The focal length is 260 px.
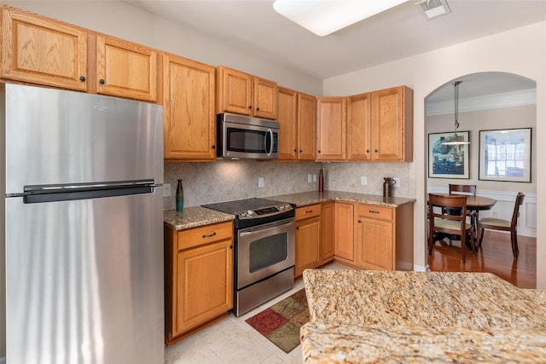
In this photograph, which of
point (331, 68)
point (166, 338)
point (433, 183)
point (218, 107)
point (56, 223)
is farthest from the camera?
point (433, 183)

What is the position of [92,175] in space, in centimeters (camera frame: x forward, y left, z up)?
(144, 99, 4)

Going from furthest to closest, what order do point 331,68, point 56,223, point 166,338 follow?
point 331,68 > point 166,338 > point 56,223

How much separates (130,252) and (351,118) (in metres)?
3.03

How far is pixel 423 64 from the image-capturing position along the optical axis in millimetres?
3205

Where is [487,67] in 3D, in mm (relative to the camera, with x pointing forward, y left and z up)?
(2791, -2281, 1215)

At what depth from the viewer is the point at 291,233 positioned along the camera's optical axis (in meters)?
2.78

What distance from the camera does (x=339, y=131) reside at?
3.58 meters

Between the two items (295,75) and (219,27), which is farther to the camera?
(295,75)

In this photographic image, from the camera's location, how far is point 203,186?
275 cm

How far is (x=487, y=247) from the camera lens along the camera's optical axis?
434cm

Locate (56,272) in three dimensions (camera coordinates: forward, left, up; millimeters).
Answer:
(1344, 1107, -463)

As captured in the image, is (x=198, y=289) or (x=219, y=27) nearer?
(x=198, y=289)

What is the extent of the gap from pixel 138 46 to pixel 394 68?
3.04m

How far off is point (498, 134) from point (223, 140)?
5601 millimetres

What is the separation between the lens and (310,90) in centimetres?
403

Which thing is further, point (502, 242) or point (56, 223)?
point (502, 242)

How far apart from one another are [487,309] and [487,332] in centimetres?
17

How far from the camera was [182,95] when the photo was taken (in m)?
2.20

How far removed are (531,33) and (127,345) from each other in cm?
428

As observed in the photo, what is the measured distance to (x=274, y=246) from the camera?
2.65m

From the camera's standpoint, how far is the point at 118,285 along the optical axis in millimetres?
1544

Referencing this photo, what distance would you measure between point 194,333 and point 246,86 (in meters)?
2.29
